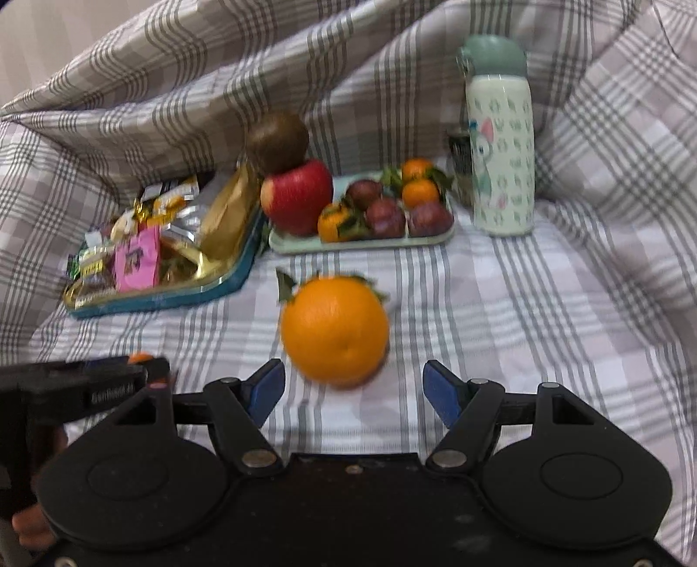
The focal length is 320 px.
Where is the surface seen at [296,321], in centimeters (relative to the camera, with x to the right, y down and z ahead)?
(-3.4, 2.0, 18.5)

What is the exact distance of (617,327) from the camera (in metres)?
0.198

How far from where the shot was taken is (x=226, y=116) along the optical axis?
1.079 ft

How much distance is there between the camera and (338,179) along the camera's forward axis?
0.398 meters

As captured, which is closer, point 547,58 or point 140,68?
point 547,58

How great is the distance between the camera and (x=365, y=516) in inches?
1.68

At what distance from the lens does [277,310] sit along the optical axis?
0.896 feet

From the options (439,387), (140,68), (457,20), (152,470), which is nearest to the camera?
(152,470)

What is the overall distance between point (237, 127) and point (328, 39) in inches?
6.97

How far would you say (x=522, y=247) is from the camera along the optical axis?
0.279 metres

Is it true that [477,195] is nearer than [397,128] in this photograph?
Yes

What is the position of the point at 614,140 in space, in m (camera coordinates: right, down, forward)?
(0.229, -0.129, 0.198)

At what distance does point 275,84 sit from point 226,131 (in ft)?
0.358

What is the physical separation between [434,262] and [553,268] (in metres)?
0.113

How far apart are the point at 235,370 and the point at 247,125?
30.8cm

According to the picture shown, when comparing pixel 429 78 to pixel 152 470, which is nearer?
pixel 152 470

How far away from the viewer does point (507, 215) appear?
0.276 metres

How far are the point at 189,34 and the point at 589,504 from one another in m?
0.460

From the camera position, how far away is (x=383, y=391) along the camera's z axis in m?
0.207

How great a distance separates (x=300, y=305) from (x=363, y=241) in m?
0.128

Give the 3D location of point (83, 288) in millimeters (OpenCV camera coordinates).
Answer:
(-324, 3, 285)

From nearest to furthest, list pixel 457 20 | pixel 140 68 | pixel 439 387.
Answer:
pixel 439 387
pixel 457 20
pixel 140 68

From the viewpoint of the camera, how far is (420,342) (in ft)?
0.754
